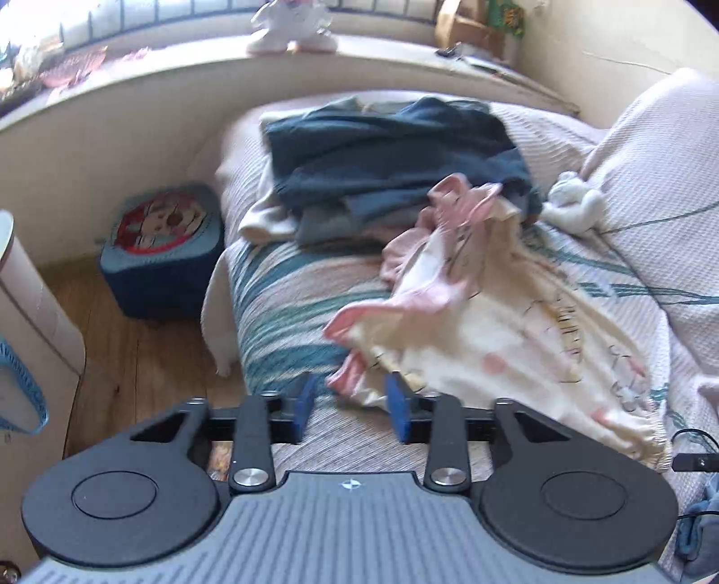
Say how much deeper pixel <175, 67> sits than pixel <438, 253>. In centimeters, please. 15.1 cm
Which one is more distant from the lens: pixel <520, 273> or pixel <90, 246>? Pixel <90, 246>
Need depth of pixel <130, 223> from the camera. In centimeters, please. 57.7 cm
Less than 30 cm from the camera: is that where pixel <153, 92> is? No
